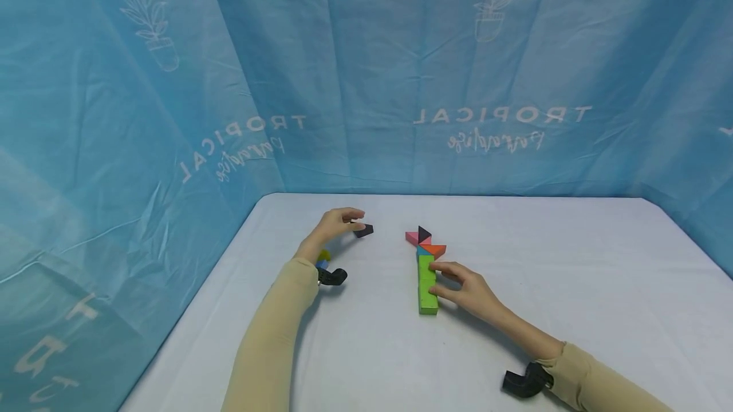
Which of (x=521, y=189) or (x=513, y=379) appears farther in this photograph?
(x=521, y=189)

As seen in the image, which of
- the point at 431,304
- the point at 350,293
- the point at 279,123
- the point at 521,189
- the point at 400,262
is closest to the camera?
the point at 431,304

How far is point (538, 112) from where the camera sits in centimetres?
60.5

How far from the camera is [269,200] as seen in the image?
0.768 meters

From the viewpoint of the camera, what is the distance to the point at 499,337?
0.453 m

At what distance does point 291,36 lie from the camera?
0.536m

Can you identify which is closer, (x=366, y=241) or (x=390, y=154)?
(x=366, y=241)

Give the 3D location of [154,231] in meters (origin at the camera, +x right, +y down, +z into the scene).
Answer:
(-0.332, 0.045, 0.421)

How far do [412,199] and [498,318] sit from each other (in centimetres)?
43.0

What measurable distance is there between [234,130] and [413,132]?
1.344ft

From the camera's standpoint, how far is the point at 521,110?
61.1 cm

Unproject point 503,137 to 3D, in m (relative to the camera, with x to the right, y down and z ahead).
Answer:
(0.309, -0.178, 0.660)

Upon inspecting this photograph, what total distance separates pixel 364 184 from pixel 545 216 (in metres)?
0.463

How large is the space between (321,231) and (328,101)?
1.086 ft

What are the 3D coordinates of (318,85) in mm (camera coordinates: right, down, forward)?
(-119, -289, 602)

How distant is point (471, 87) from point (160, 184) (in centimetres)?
62.6

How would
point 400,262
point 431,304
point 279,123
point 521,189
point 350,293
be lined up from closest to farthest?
1. point 431,304
2. point 350,293
3. point 400,262
4. point 279,123
5. point 521,189

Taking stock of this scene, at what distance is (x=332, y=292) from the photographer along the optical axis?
53.8 cm

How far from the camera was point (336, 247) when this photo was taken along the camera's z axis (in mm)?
622

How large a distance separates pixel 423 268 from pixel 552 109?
470mm

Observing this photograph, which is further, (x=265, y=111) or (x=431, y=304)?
(x=265, y=111)

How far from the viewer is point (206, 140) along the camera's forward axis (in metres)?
0.567

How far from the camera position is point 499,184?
74.1 centimetres
